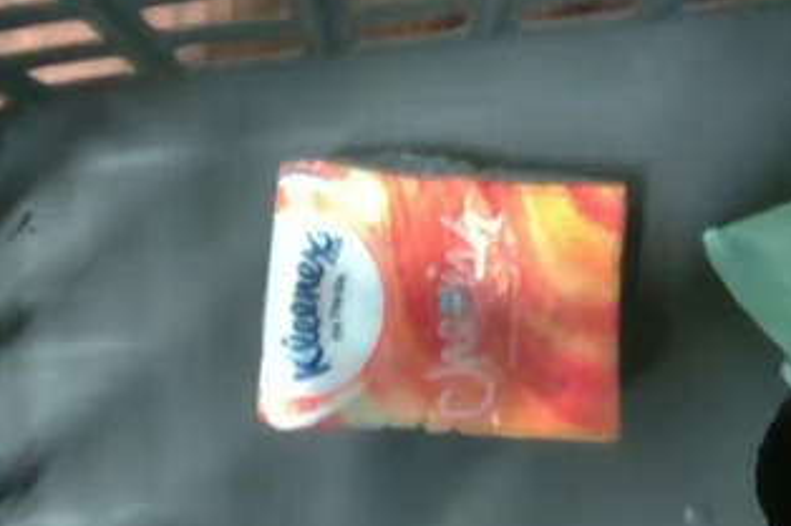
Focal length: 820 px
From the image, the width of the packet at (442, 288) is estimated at 0.070 m.
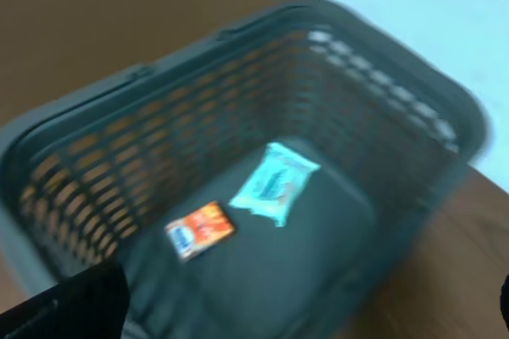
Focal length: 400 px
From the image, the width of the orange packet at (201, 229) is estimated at 0.073 m.
